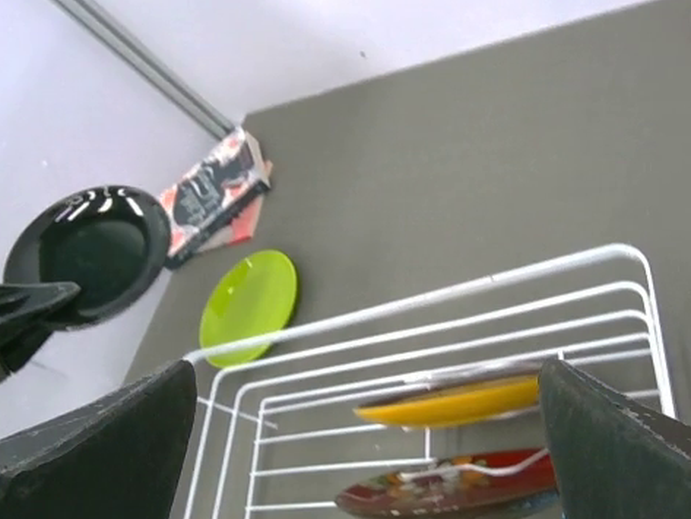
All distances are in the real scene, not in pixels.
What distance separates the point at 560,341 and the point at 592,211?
0.121 m

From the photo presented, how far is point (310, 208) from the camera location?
0.724 m

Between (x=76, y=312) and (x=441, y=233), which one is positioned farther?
(x=441, y=233)

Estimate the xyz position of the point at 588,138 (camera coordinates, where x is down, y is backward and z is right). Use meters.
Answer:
(-0.111, -0.518, 0.223)

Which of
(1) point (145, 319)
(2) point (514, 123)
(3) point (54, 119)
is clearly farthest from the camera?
(1) point (145, 319)

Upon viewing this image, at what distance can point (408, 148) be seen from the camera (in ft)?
2.192

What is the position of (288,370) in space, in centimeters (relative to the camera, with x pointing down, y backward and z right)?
(11.7, -60.0, -5.9)

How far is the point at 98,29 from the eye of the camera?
851 millimetres

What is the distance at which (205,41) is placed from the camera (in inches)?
33.26

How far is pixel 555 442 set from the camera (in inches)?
5.16

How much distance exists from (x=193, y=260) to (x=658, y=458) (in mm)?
796

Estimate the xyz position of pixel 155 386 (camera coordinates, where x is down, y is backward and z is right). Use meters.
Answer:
(0.027, -0.123, -0.040)

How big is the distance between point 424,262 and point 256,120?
0.487 meters

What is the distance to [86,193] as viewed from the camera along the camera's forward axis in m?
0.542

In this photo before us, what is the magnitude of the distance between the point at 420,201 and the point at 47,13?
59.1 cm

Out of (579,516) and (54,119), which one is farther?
(54,119)

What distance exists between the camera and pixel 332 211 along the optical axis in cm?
69.5

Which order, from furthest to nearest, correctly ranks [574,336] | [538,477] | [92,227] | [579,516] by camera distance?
1. [92,227]
2. [574,336]
3. [538,477]
4. [579,516]

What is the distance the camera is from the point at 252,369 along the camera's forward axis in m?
0.637

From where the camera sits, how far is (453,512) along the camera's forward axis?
275 millimetres

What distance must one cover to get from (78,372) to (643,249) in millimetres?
755

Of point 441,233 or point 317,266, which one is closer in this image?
point 441,233

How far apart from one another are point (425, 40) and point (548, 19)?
14.8 centimetres
